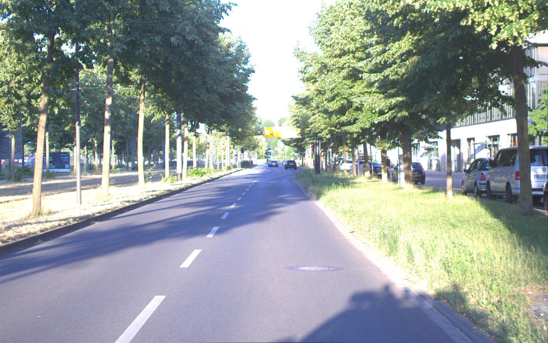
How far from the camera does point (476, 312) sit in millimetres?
9473

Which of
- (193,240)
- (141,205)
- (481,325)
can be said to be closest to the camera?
(481,325)

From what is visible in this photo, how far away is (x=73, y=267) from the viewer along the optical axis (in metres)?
14.1

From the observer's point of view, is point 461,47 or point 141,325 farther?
point 461,47

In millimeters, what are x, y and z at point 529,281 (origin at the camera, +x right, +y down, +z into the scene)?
(2976, 1296, 11296)

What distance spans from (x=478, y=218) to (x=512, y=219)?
2.73 ft

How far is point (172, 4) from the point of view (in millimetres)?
32887

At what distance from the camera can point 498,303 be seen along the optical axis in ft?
31.9

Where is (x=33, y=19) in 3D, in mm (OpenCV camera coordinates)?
(-5386, -3329, 22051)

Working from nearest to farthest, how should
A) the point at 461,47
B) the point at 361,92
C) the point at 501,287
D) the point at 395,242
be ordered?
the point at 501,287
the point at 395,242
the point at 461,47
the point at 361,92

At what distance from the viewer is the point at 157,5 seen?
3328 centimetres

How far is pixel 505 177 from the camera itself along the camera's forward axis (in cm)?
3409

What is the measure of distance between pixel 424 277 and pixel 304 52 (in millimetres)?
30496

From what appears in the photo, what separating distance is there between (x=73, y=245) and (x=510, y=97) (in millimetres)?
13250

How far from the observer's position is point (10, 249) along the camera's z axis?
15.7 metres

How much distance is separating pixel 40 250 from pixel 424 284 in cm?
737

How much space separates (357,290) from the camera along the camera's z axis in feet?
38.4

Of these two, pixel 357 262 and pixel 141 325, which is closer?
pixel 141 325

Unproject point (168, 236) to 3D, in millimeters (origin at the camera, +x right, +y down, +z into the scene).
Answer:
(-2090, 1374, 19700)

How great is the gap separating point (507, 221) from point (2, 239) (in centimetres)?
1167

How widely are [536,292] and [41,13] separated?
48.5ft

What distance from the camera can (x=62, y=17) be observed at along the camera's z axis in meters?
22.6

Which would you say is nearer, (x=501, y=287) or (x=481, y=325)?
(x=481, y=325)
